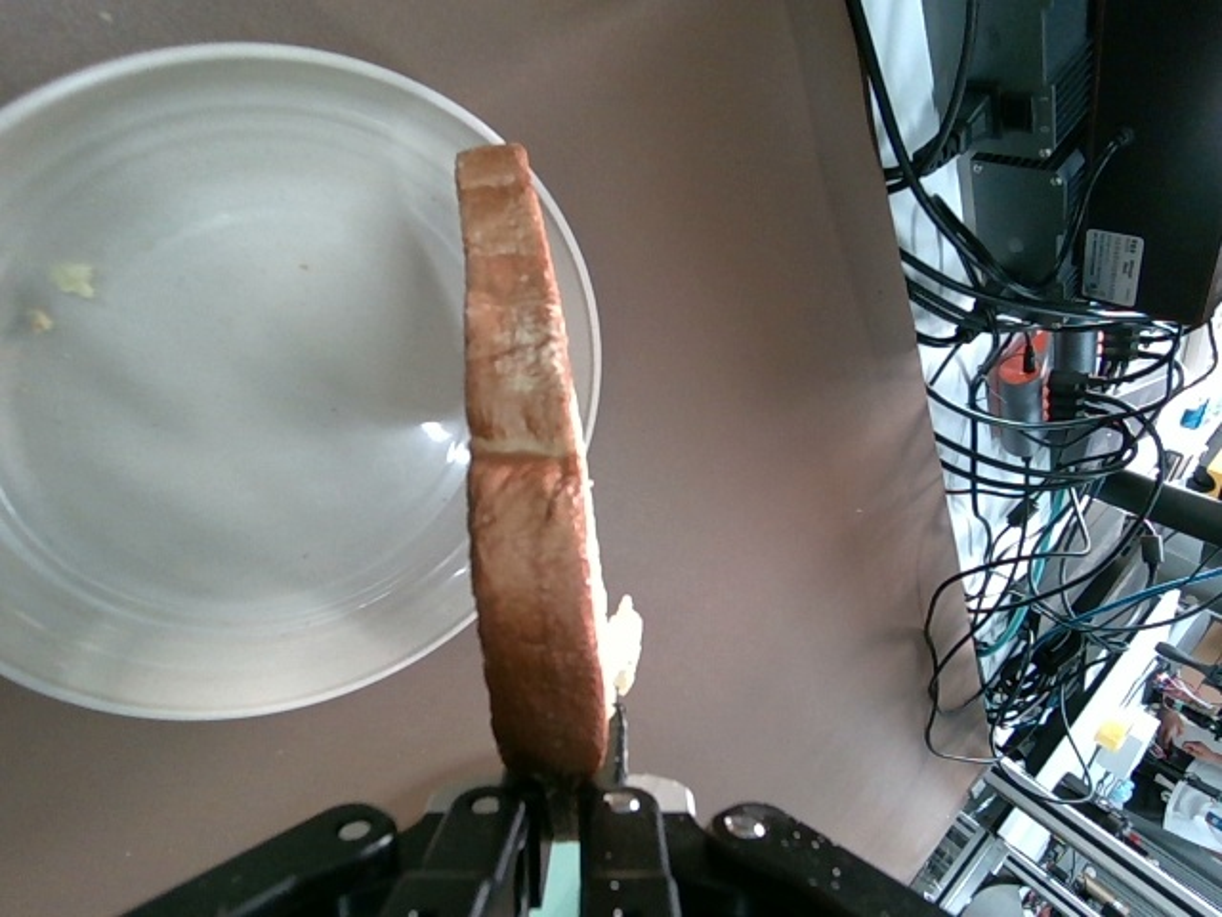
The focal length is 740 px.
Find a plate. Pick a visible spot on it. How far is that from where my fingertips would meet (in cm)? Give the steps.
Where the fingertips would meet: pixel (571, 745), depth ≈ 16.4 cm
Plate: pixel (235, 428), depth ≈ 22.1 cm
Ahead = object depth - fingertip depth = 22.1 - 16.4 = 5.7 cm
Right of the fingertips ≈ -10.4 cm
Down from the fingertips ≈ -7.3 cm
Distance = √(ahead² + right² + down²) = √(5.7² + (-10.4)² + (-7.3)²) = 13.9 cm
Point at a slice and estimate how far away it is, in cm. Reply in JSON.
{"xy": [537, 574], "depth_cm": 11.0}
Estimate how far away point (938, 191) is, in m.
0.402
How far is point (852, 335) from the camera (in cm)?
41.1
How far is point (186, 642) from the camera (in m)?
0.229
